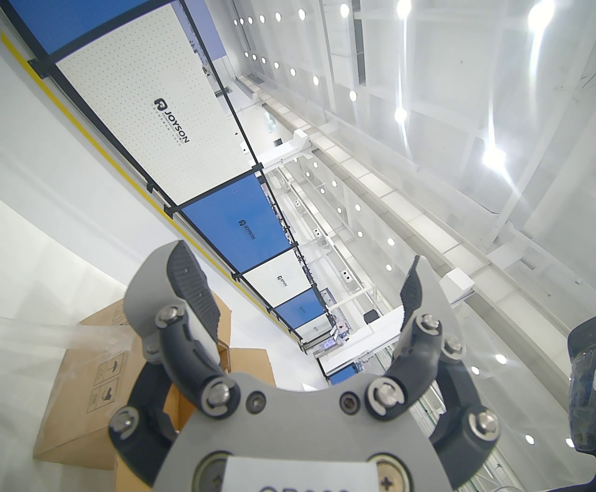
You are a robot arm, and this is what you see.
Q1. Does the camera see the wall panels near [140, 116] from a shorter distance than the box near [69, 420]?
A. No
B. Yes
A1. A.

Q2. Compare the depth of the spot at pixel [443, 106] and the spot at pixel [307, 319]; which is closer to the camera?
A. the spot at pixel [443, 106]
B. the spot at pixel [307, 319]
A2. A.

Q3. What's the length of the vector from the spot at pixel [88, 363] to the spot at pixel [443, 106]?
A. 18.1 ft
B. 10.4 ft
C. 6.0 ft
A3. A.

